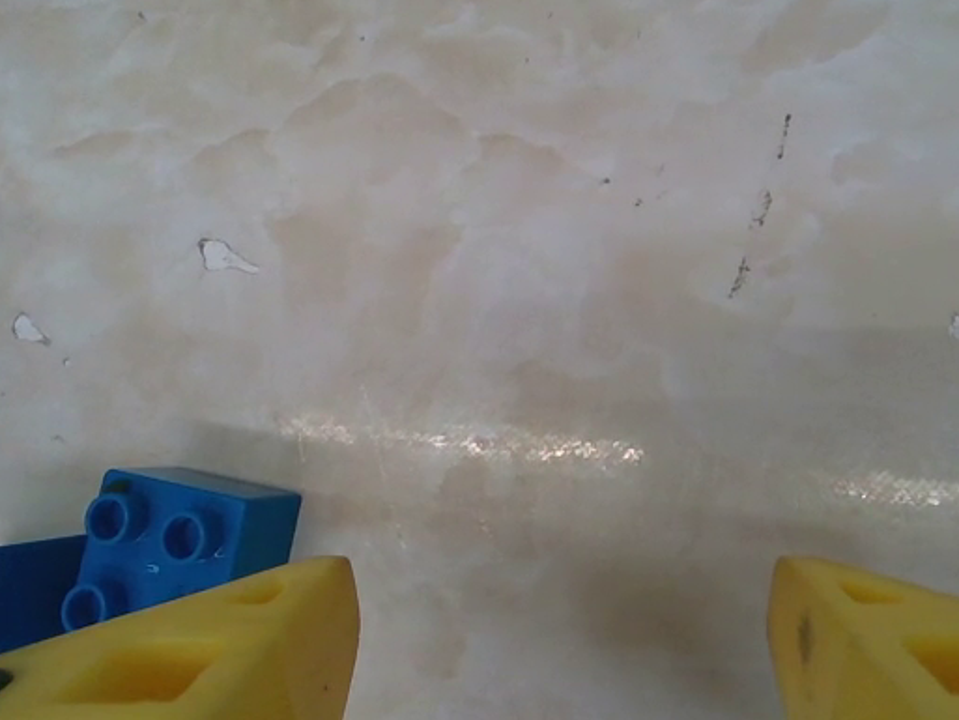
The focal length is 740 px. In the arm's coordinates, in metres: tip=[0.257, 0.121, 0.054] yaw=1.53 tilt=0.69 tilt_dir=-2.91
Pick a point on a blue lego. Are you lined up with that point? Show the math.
Blue lego: pixel (174, 532)
Where the gripper would land if lowered straight down: (615, 556)
Error right in the picture ≈ -0.076 m
Error up in the picture ≈ 0.004 m
Picture right, in the arm's axes = (cos(yaw), sin(yaw)) = (cos(1.53), sin(1.53)) = (0.041, 0.999)
Picture up, in the arm's axes = (-sin(yaw), cos(yaw)) = (-0.999, 0.041)
Move = error right · picture right + error up · picture up = -0.076 · (0.041, 0.999) + 0.004 · (-0.999, 0.041) = (-0.007, -0.076) m
Target = tip + move = (0.257, 0.121) + (-0.007, -0.076) = (0.250, 0.045) m
Distance to move = √((-0.007)² + (-0.076)²) = 0.076 m
Lined up (within 0.02 m)? 0.076 ≥ 0.02, so no
